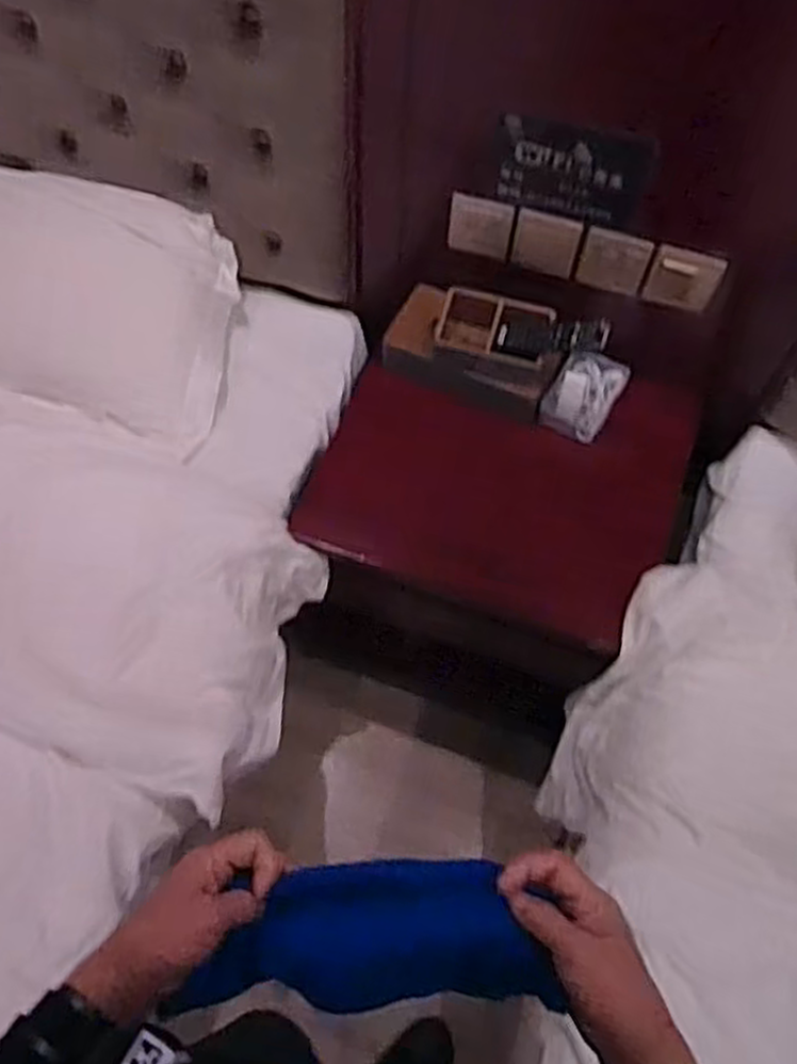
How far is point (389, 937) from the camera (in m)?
0.555
